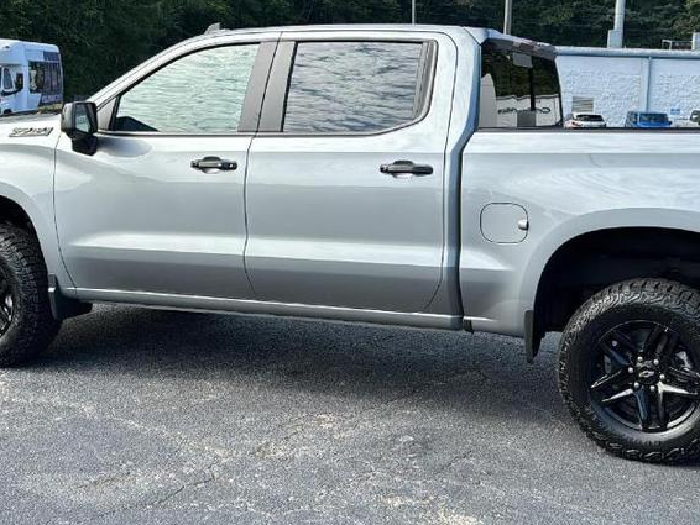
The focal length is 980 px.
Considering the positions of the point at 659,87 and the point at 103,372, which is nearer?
the point at 103,372

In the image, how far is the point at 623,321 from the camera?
168 inches

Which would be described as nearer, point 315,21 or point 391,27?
point 391,27

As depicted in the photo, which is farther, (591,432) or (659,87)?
(659,87)

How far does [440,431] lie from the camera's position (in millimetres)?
4795

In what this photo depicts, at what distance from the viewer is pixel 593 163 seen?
429cm

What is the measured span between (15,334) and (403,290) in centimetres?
232

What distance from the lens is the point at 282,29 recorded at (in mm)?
5263

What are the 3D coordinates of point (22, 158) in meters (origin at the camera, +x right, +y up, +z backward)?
(-1.81, 0.58, -5.59)

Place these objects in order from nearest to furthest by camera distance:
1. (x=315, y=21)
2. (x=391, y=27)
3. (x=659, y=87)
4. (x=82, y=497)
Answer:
(x=82, y=497), (x=391, y=27), (x=659, y=87), (x=315, y=21)

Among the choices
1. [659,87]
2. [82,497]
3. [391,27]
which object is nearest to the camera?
[82,497]

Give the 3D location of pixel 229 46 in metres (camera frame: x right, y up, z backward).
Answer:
(-0.64, 1.15, -5.24)

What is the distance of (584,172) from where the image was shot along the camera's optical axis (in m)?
4.30

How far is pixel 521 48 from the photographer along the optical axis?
5.18 meters

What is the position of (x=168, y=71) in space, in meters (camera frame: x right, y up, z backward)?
(-0.97, 1.03, -5.34)

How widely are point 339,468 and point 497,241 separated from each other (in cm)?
124

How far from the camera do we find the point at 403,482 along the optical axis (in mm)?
4179

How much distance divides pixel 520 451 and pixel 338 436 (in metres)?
0.86

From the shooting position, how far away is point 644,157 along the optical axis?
4.20 metres

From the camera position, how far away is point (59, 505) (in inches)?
156

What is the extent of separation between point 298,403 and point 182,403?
0.60 meters

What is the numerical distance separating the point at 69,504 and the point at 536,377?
277 cm

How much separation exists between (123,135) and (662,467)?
3.22 meters
